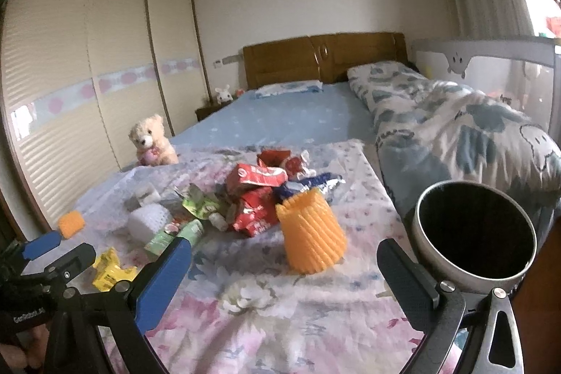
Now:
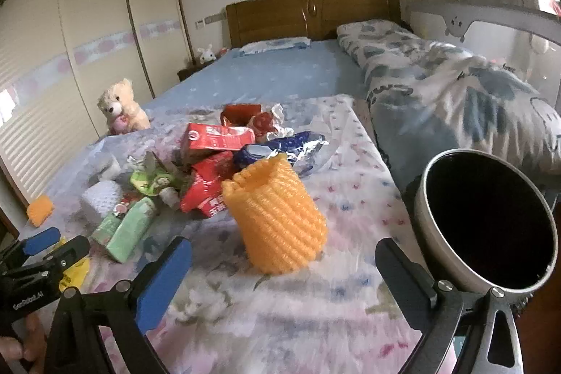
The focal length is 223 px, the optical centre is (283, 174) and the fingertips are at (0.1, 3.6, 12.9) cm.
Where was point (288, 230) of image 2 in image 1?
[322, 238]
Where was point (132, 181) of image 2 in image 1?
[184, 206]
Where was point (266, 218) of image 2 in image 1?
[309, 228]
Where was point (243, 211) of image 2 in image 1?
[293, 223]
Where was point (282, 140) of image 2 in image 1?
[310, 179]
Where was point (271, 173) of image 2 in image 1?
[311, 199]
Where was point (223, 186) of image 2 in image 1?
[277, 208]
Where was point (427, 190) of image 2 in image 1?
[422, 214]
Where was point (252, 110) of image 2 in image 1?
[283, 154]
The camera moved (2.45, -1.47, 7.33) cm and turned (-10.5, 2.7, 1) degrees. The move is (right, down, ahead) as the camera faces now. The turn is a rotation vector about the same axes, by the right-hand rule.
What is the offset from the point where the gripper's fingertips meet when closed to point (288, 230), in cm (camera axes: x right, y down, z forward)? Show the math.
Same point in image 1: (322, 238)
Lens distortion: small
With the camera's turn undone = (322, 238) rotated by (10.5, -2.7, -1) degrees = (311, 195)
Shift in y = 195 − 230 = -35 px
Pixels from centre = 195 − 174 = 21 px
Depth = (focal length × move down − pixels from centre × move ahead) / shift = (223 × (-1.47) − 21 × 7.33) / (-35) = (-327.81 − 153.93) / (-35) = -481.74 / (-35) = 13.8 cm
Right of the camera = (x − centre x) × depth / focal length = (288 − 283) × 13.8 / 223 = 0.3 cm
Down from the camera = (y − centre y) × depth / focal length = (230 − 174) × 13.8 / 223 = 3.5 cm
From the fingertips = (right, down, depth) − fingertips = (0.3, 3.5, 13.8) − (0.1, 3.6, 12.9) = (0.2, -0.1, 0.9) cm
Would the fingertips close on that exact spot? maybe
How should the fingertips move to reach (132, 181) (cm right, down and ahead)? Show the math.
Same point in image 1: (184, 206)
Lens distortion: too large to triangulate
Depth by eye ≈ 22.5 cm
Right of the camera ≈ -18.3 cm
Down from the camera ≈ 0.9 cm
From the fingertips = (right, down, depth) − fingertips = (-18.3, 0.9, 22.5) − (0.1, 3.6, 12.9) = (-18.4, -2.7, 9.6) cm
Would the fingertips close on that exact spot? no
